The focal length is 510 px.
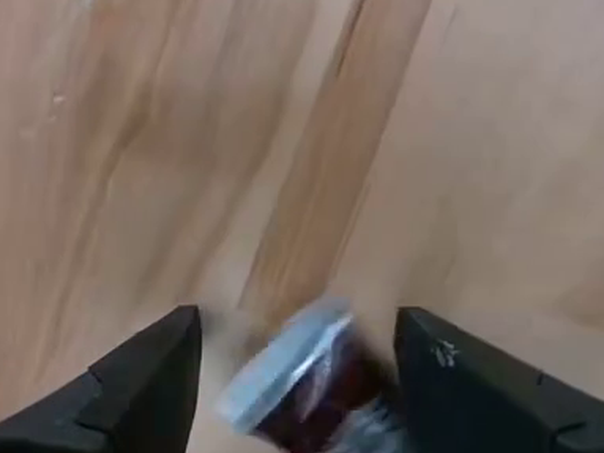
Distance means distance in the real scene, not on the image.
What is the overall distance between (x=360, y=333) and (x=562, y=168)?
0.053 meters

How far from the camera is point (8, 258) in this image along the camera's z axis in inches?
4.12

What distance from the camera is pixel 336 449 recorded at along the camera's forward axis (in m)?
0.112

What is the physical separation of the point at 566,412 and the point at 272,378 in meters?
0.059

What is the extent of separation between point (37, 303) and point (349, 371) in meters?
0.070

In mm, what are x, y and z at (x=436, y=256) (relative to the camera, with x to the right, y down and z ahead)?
(28, 6, 110)

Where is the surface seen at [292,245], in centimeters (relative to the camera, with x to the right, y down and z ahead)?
(-0.2, 0.4, 10.7)

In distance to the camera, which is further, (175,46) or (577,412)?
(175,46)

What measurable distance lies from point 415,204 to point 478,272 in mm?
21

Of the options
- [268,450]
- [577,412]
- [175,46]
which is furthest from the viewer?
[268,450]

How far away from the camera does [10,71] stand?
0.308 feet

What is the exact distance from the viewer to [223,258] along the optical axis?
0.107 m

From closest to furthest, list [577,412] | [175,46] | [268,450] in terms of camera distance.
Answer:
[577,412], [175,46], [268,450]

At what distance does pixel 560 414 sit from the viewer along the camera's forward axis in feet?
0.216

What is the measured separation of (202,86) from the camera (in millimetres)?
97

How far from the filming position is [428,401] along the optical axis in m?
0.092

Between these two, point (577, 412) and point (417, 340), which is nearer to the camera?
point (577, 412)

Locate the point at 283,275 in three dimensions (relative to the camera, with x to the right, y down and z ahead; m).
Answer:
(-0.004, 0.011, 0.109)

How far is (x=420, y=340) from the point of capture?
94 mm

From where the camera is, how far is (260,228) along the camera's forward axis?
0.347ft

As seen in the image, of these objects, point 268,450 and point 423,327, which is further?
point 268,450

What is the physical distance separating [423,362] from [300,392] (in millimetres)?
30

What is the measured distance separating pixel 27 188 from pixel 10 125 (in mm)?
13
